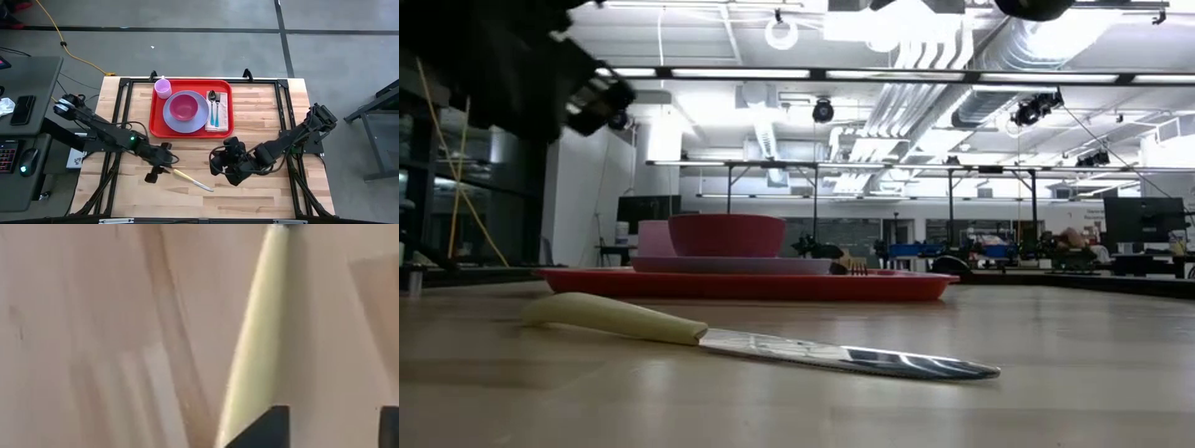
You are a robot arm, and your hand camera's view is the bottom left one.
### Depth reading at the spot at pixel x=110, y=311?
Measured from the camera, the spot at pixel x=110, y=311 is 21.8 cm away.

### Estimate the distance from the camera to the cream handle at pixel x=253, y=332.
The image puts the cream handle at pixel x=253, y=332 at a depth of 20.4 cm.

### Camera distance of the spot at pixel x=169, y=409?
The depth of the spot at pixel x=169, y=409 is 20.5 cm.

